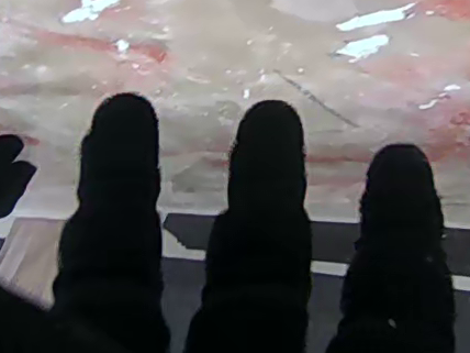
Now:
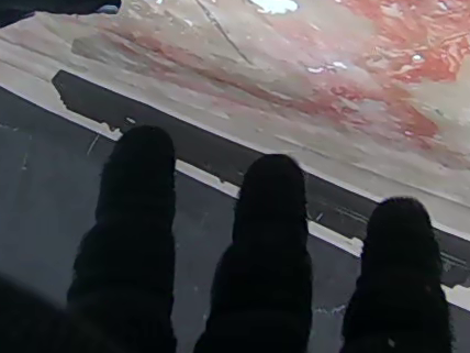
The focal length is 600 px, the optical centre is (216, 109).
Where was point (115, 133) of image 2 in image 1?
hidden
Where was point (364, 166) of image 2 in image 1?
out of view
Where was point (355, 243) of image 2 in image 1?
out of view
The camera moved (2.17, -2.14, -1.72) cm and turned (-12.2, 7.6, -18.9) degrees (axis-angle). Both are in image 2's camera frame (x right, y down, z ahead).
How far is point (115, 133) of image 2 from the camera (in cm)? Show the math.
Match in image 1: hidden, so can't triangulate
Depth ≈ 73.2 cm
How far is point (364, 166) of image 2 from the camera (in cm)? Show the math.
Match in image 1: out of view, so can't triangulate
Depth ≈ 56.7 cm
